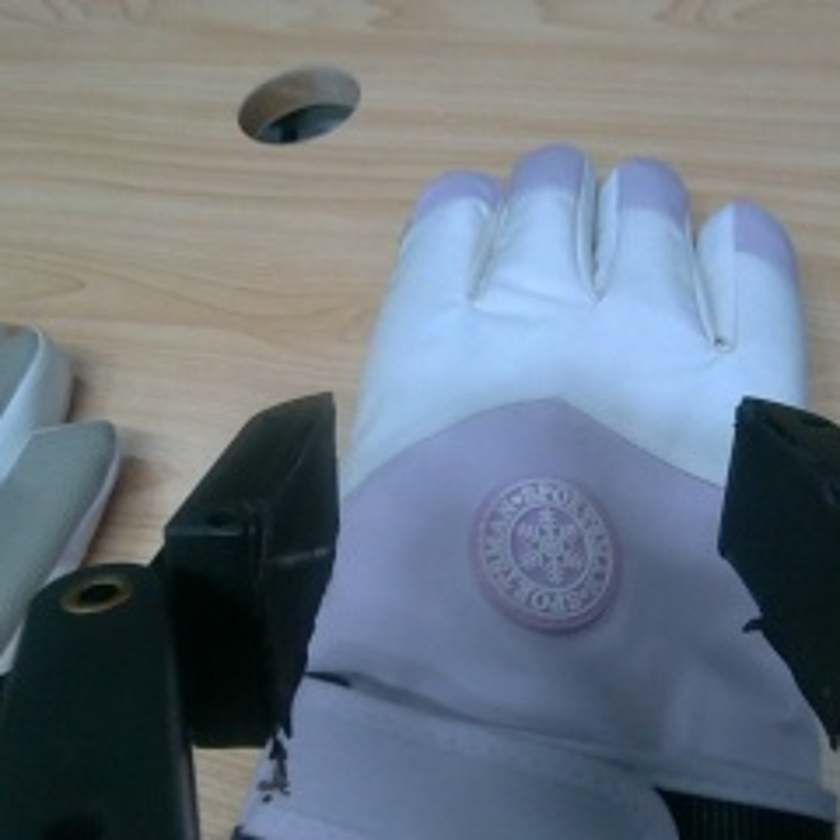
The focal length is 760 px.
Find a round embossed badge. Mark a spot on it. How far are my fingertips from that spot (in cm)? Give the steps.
Where the fingertips would meet: at (517, 463), depth ≈ 11.2 cm
Round embossed badge: at (544, 547), depth ≈ 14.4 cm
Forward = object depth − fingertip depth = 14.4 − 11.2 = 3.2 cm
Right of the fingertips ≈ 0.8 cm
Down from the fingertips ≈ 1.8 cm
Straight-line distance = √(forward² + right² + down²) = √(3.2² + 0.8² + 1.8²) = 3.8 cm
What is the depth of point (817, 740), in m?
0.13
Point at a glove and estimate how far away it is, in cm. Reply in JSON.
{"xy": [547, 680], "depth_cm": 13.3}
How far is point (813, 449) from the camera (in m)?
0.08
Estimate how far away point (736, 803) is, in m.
0.12
